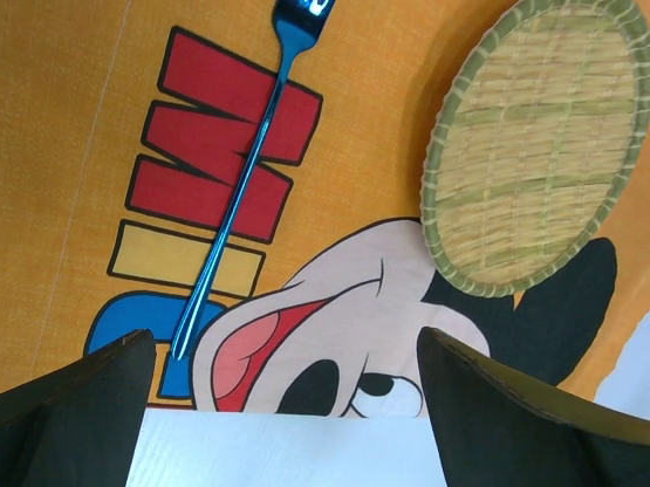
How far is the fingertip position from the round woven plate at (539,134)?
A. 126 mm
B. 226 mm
B
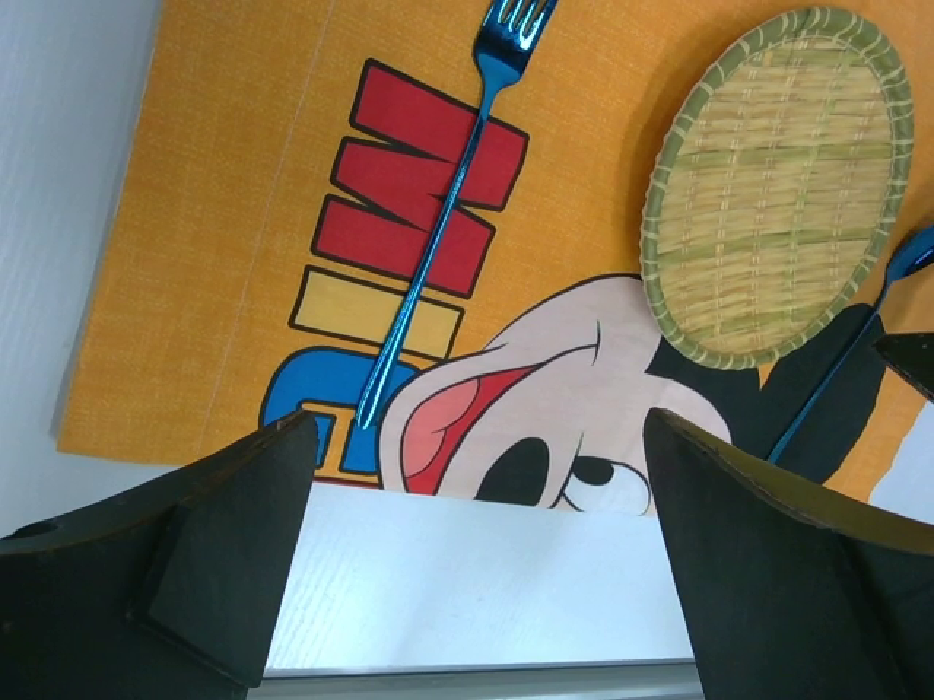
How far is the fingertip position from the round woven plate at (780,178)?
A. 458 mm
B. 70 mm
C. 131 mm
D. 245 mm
D
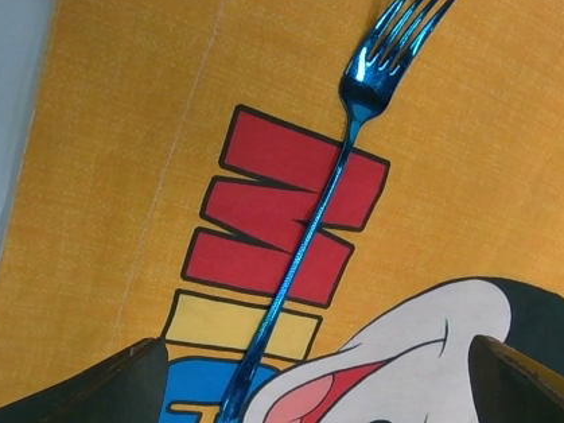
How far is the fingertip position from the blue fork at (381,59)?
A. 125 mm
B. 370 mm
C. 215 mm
A
